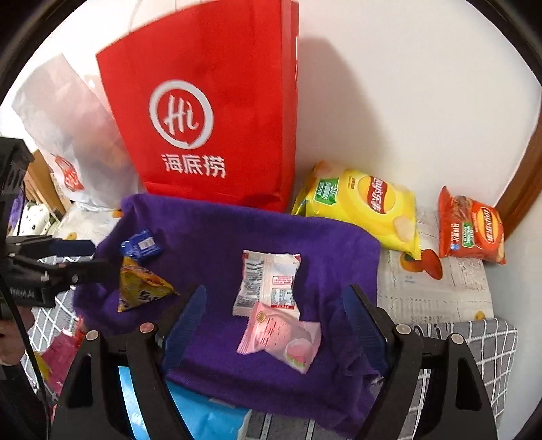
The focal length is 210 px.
**Question:** i need the depth for the flat white packet at (x=268, y=281)
Round it.
**Answer:** 21 cm

**Question:** I want to know how far the fuzzy purple towel at (x=210, y=237) is from the camera. Round it.
**Answer:** 26 cm

**Question:** Which is farther from the spot the photo was taken from, the surface at (x=249, y=290) or the glossy pink peach packet at (x=281, y=337)?
**Answer:** The surface at (x=249, y=290)

**Question:** how far between the fuzzy purple towel at (x=210, y=237) and the glossy pink peach packet at (x=281, y=337)
Round it.
**Answer:** 15 cm

**Question:** For this photo, is the surface at (x=318, y=258) or the surface at (x=356, y=375) closer to the camera?
**Answer:** The surface at (x=356, y=375)

